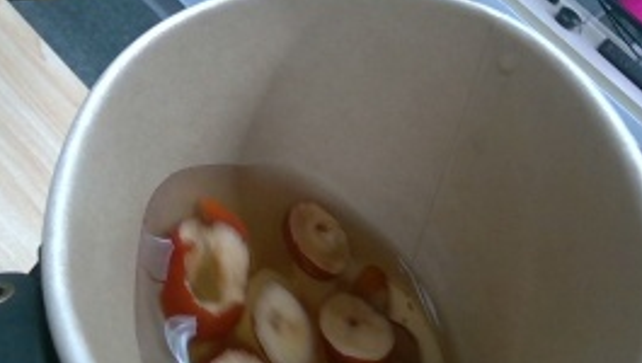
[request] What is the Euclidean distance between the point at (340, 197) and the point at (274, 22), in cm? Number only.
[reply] 5.6
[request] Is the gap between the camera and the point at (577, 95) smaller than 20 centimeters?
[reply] yes
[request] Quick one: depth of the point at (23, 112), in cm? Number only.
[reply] 44.5
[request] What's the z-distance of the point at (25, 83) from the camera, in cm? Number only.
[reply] 46.6
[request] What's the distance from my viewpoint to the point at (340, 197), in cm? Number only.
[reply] 14.3
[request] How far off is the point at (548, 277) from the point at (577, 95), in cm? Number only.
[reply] 3.0
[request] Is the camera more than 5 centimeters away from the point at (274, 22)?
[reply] yes
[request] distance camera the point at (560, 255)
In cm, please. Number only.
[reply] 8.8
